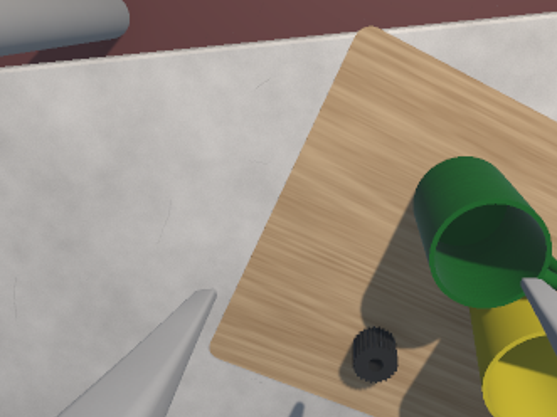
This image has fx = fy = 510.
Between the spot at column 438, row 399 and the spot at column 248, row 29, which is at greater depth? Tell me briefly.
My answer is the spot at column 248, row 29.
Report the depth value at the cup at column 524, row 372. (Unit: centimetres) Tell me briefly.
Maybe 32.8 centimetres.
What depth does the camera see the spot at column 539, row 239 at in centimetres? Tell me briefly.
That's 26.8 centimetres.
Please tell me the depth of the mug at column 482, row 236 as seen from the camera. (Unit: centimetres) Tell me briefly.
Somewhere near 33.8 centimetres.
Let me know whether the spot at column 487, row 345 is farther from the camera than 60 centimetres. Answer yes or no.
No.
Report the depth value at the gear at column 371, row 348. (Unit: centimetres) Tell me briefly.
It's roughly 36.2 centimetres from the lens.
